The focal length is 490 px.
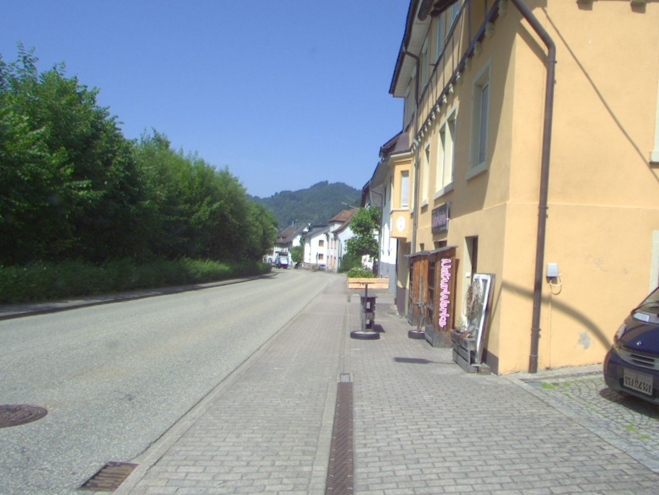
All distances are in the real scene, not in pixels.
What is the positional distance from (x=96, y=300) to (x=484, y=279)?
15.1 meters

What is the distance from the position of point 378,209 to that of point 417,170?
80.8ft

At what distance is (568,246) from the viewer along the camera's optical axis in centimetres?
662

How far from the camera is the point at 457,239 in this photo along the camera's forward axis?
974cm

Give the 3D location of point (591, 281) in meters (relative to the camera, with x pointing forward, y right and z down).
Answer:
(6.63, 3.67, 0.46)

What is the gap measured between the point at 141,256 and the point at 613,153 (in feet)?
106

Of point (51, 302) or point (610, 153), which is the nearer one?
point (610, 153)

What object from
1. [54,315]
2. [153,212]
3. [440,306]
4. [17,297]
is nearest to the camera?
[440,306]

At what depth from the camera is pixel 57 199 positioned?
1862 cm

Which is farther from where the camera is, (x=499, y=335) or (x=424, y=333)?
(x=424, y=333)

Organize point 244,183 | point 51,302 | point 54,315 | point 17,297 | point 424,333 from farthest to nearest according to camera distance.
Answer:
point 244,183
point 51,302
point 17,297
point 54,315
point 424,333

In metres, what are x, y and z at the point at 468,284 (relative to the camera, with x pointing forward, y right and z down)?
(9.05, 2.64, 0.66)

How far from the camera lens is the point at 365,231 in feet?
134

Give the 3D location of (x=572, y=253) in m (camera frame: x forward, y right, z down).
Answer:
(6.62, 3.38, 0.08)

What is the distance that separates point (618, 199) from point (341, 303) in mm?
15933

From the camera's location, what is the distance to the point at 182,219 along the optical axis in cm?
3848

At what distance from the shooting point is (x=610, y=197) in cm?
665

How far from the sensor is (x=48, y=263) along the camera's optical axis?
61.1 feet

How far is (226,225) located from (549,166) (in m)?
40.5

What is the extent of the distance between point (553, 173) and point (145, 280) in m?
22.0

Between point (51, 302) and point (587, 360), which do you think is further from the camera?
point (51, 302)

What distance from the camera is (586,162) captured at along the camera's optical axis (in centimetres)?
667

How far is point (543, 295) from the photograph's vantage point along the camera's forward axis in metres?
6.54
